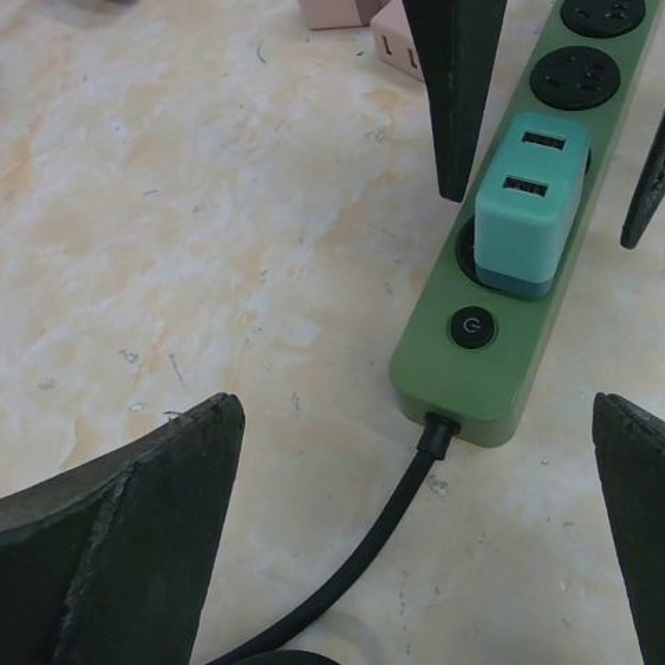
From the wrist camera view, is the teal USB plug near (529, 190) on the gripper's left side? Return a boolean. False
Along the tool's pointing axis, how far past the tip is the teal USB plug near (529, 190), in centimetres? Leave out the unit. 6.3
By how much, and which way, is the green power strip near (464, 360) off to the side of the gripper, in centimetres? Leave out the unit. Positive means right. +1.6
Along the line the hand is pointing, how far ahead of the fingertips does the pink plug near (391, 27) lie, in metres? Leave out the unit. 0.221
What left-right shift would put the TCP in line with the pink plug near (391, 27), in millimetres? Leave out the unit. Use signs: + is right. -12
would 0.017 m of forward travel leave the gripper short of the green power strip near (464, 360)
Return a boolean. True
